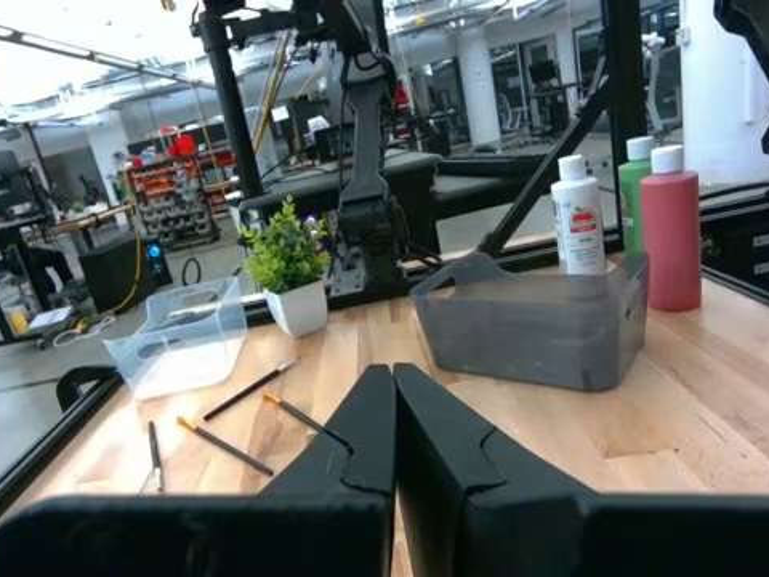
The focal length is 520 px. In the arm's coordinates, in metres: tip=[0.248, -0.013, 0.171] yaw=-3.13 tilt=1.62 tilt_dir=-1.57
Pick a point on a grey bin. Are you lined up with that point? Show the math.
Grey bin: at (548, 329)
Spot straight below the gripper: below the picture
Gap right in the picture ≈ 0.135 m
Gap up in the picture ≈ 0.313 m
Picture right, in the arm's axes = (cos(yaw), sin(yaw)) = (cos(-3.13), sin(-3.13)) = (-1.000, -0.012)
Picture up, in the arm's axes = (-sin(yaw), cos(yaw)) = (0.012, -1.000)
Move = gap right * picture right + gap up * picture up = 0.135 * (-1.000, -0.012) + 0.313 * (0.012, -1.000) = (-0.131, -0.315) m
Goal = tip + move = (0.248, -0.013) + (-0.131, -0.315) = (0.117, -0.328) m
Length of the move = sqrt((-0.131)^2 + (-0.315)^2) = 0.341 m
Lined up (within 0.02 m)? 0.341 >= 0.02, so no
